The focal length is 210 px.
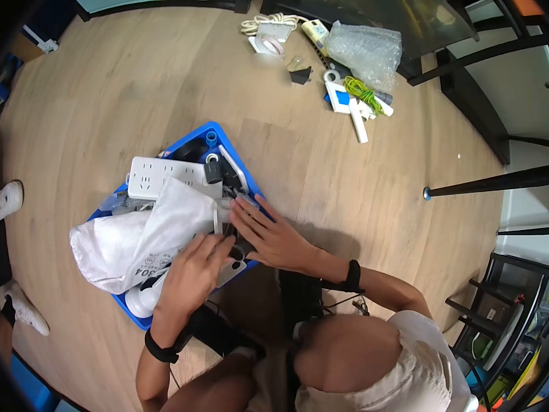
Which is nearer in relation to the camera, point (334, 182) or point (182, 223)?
point (182, 223)

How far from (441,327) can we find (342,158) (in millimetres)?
1149

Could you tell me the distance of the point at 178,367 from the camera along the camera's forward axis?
0.472 m

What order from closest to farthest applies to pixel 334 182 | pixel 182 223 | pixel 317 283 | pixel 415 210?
pixel 182 223, pixel 317 283, pixel 334 182, pixel 415 210

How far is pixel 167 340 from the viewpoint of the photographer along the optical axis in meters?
0.238

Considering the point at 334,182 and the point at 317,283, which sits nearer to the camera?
the point at 317,283

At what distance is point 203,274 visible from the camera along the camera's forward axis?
0.262m

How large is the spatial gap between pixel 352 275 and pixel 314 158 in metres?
0.296

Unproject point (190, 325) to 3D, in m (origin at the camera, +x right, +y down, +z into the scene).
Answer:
(-0.216, 0.300, 0.441)

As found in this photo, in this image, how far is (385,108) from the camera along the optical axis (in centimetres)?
51.7

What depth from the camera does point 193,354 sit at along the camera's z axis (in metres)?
0.481

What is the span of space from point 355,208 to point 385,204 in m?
0.112

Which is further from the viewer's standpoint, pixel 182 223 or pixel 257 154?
pixel 257 154

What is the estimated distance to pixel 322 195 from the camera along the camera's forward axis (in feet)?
1.724

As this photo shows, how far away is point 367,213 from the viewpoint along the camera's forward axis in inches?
22.14

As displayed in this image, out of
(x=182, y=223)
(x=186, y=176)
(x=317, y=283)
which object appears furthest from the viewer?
(x=317, y=283)

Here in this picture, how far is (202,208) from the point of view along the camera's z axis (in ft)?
1.090

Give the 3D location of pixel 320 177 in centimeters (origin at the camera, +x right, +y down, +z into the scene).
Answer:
(11.5, -7.1, 52.1)

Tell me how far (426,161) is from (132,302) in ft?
3.228

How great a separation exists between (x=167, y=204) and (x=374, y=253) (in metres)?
0.564

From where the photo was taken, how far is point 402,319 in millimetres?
241

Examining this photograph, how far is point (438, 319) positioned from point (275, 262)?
1073 millimetres

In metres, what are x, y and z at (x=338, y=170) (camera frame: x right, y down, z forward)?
(0.165, -0.093, 0.530)
